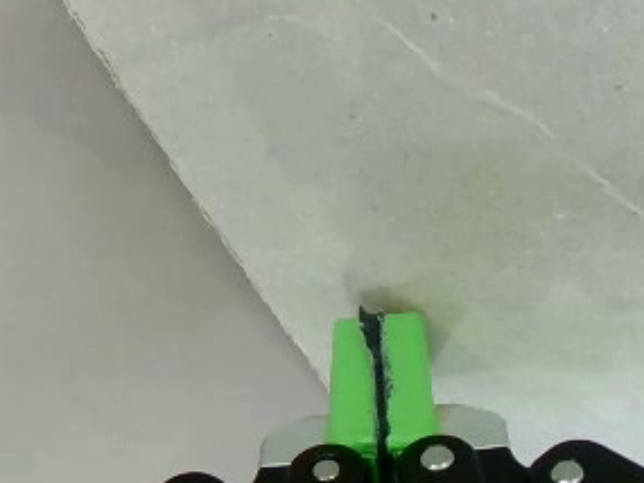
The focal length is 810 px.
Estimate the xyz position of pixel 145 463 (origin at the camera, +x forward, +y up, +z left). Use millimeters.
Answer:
(258, -74, 58)

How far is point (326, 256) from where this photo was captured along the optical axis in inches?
6.04

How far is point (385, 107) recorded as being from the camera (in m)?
0.127

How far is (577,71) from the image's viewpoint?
11.0 cm

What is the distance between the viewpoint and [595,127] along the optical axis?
0.378 feet

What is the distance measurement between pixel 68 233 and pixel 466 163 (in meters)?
0.122

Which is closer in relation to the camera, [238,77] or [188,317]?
[238,77]

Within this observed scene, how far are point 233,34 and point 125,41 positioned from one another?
0.024m

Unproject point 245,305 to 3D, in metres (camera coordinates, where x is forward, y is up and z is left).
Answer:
(0.224, -0.018, 0.021)

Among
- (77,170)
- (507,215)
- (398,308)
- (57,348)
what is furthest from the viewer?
(57,348)

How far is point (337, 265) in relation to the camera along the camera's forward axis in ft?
0.505

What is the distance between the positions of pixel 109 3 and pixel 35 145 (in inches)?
2.83

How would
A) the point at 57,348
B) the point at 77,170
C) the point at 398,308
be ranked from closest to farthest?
the point at 398,308 < the point at 77,170 < the point at 57,348

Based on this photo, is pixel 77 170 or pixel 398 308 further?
pixel 77 170

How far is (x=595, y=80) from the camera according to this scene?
11.0 centimetres

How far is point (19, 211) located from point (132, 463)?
98 mm

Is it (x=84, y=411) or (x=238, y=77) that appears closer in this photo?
(x=238, y=77)

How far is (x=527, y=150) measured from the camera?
122mm

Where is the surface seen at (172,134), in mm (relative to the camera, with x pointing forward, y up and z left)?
(150, 20, 28)

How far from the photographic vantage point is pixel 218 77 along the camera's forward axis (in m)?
0.137

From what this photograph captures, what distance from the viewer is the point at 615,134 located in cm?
11.5

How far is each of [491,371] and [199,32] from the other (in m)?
0.085

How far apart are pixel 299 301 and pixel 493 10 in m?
0.077
